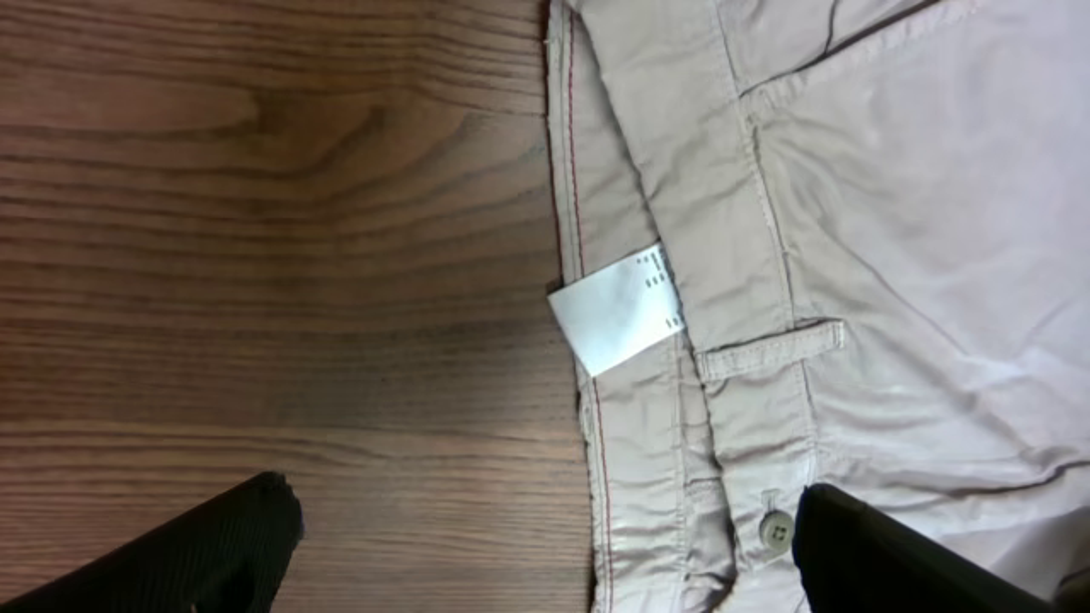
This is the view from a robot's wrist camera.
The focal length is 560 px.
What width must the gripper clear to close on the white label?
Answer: About 4.5 cm.
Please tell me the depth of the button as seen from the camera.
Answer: About 25.9 cm.
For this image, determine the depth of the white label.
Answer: About 21.2 cm.
